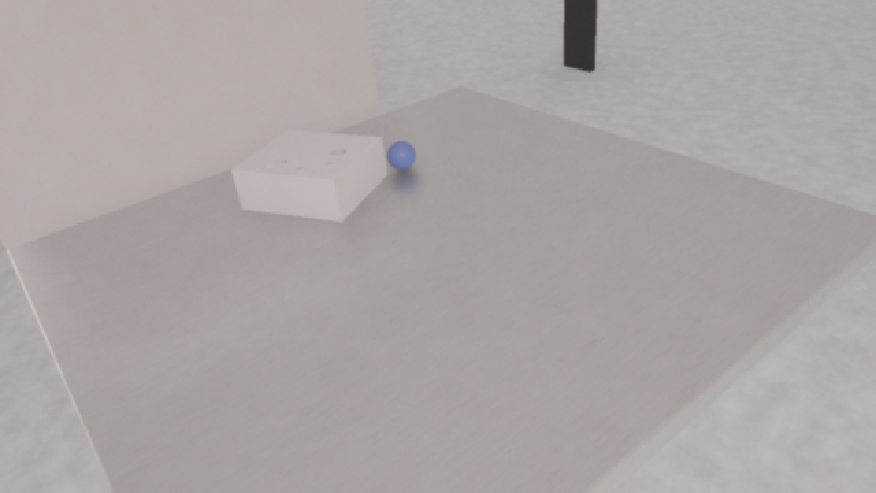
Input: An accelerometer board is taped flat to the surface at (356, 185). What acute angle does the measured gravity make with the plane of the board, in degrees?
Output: Around 0 degrees
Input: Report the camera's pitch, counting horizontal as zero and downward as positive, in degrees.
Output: Around 32 degrees
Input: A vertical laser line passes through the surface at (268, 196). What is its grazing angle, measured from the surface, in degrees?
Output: Around 0 degrees
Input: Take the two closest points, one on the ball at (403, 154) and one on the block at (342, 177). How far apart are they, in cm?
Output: Around 0.7cm
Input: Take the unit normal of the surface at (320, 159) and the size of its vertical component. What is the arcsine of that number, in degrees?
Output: Around 90 degrees
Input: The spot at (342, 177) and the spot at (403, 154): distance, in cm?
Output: Around 13.1cm
